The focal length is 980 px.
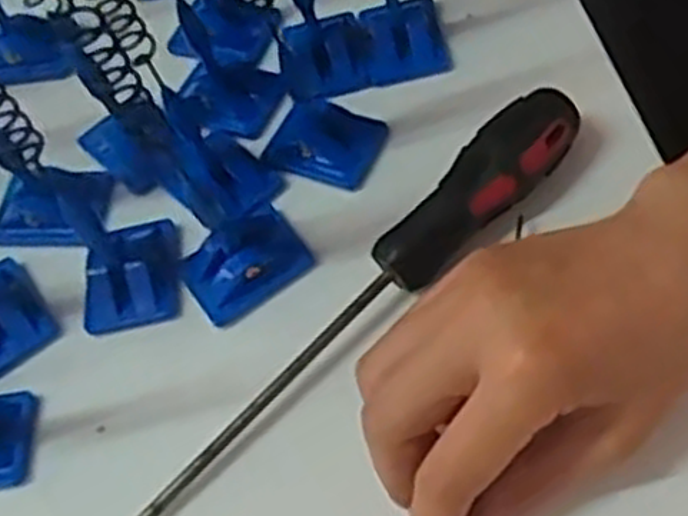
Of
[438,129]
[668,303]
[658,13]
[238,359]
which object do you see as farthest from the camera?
[658,13]

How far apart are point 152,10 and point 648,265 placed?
28.3cm

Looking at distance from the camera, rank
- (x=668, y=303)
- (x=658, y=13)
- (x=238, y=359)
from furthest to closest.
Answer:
1. (x=658, y=13)
2. (x=238, y=359)
3. (x=668, y=303)

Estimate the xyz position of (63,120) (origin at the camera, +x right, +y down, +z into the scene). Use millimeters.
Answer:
(-121, -60, 445)

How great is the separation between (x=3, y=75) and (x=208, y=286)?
0.158m

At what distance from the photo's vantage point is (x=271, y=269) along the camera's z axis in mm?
373

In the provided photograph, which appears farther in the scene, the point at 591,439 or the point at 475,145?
the point at 475,145

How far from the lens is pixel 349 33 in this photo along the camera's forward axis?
0.425 m

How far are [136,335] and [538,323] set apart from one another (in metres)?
0.171

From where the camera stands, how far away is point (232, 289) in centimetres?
37.7

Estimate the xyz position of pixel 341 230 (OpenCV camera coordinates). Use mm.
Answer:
(-1, -11, 386)

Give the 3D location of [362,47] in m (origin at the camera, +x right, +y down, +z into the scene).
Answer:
(0.008, -0.090, 0.420)

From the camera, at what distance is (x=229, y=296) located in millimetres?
376

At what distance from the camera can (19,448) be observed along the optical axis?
0.363m

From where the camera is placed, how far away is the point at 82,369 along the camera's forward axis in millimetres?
378

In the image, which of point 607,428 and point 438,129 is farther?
point 438,129

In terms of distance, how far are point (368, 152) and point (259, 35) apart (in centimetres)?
9.6

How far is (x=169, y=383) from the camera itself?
14.47 inches

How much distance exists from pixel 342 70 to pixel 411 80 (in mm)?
30

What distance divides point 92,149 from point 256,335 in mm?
117

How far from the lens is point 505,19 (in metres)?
0.424

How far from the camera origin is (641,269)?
0.943ft

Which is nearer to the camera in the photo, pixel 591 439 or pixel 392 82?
pixel 591 439
